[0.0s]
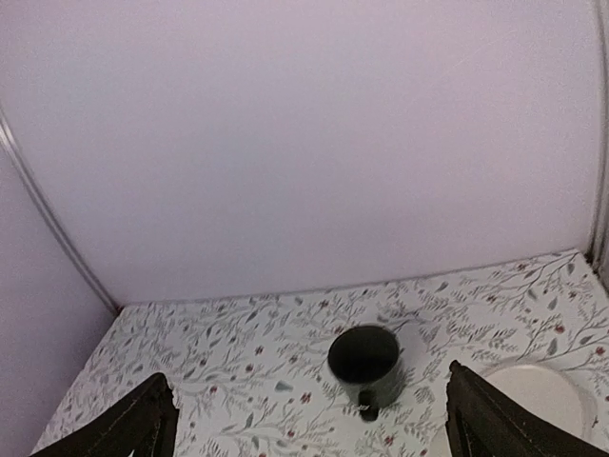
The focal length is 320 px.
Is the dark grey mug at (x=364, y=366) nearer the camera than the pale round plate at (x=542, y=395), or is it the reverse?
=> It looks like the pale round plate is nearer.
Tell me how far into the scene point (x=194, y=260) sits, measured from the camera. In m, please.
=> Around 0.664 m.
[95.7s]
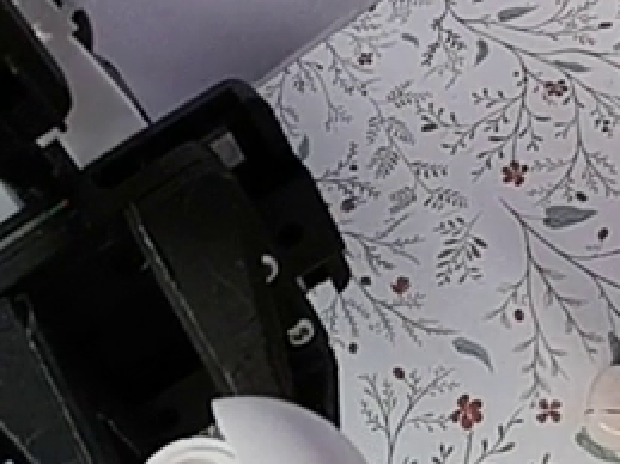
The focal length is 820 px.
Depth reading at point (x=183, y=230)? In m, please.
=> About 0.154 m.
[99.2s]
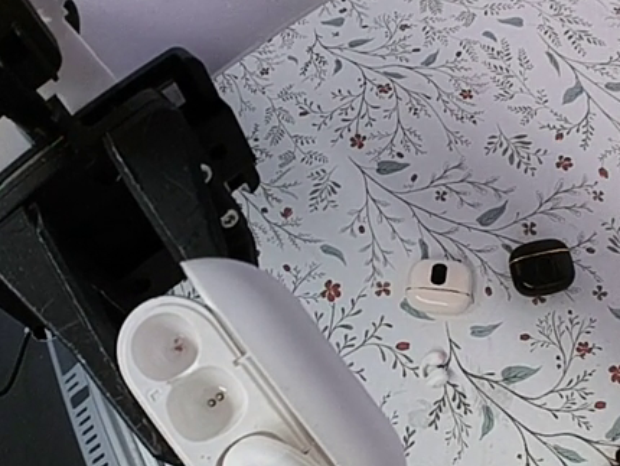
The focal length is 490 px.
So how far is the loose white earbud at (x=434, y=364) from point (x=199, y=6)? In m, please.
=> My estimate is 0.544 m.
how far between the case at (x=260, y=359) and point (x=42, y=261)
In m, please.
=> Best guess: 0.066 m.
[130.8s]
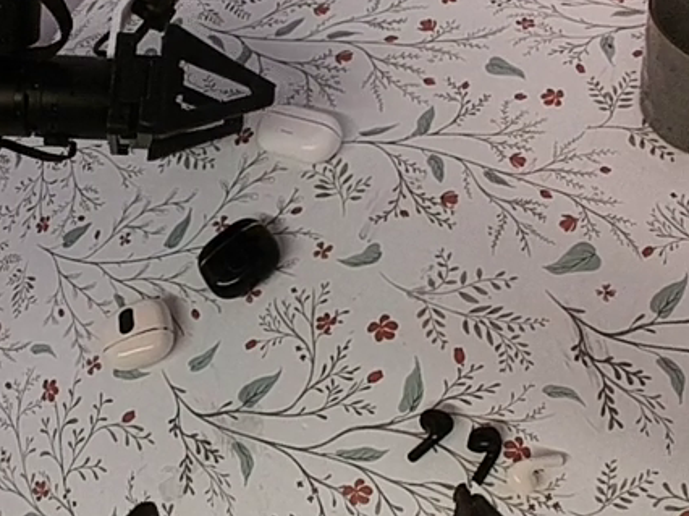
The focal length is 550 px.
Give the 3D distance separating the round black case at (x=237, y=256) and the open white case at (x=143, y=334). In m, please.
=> Looks like 0.080 m.
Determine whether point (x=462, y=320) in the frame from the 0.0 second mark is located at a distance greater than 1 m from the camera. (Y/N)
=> N
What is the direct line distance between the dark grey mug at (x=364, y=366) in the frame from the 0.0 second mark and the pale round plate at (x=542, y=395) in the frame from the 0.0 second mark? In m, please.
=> 0.241 m
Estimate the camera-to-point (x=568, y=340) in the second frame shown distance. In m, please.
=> I'd estimate 0.437 m.
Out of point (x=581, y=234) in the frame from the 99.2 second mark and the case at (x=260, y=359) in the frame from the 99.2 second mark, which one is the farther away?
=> Point (x=581, y=234) in the frame from the 99.2 second mark is farther.
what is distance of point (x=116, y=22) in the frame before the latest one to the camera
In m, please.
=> Looks like 0.567 m.
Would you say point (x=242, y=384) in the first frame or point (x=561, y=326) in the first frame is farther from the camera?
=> Point (x=242, y=384) in the first frame is more distant.
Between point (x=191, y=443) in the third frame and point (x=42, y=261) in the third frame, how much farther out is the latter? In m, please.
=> Around 0.021 m deeper.
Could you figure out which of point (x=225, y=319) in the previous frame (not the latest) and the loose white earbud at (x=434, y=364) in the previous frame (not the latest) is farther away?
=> The loose white earbud at (x=434, y=364) in the previous frame (not the latest) is more distant.
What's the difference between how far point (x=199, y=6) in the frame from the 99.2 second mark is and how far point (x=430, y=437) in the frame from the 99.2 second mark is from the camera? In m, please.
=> About 0.271 m.
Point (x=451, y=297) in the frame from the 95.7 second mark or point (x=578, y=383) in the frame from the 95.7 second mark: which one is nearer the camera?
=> It looks like point (x=578, y=383) in the frame from the 95.7 second mark is nearer.
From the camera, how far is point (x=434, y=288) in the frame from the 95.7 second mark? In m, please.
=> 0.495 m, roughly.
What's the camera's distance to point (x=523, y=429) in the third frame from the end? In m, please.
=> Roughly 0.419 m.
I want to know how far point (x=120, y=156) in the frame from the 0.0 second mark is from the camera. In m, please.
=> It's about 0.553 m away.
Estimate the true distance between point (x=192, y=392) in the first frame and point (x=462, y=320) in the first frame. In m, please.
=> Somewhere around 0.470 m.
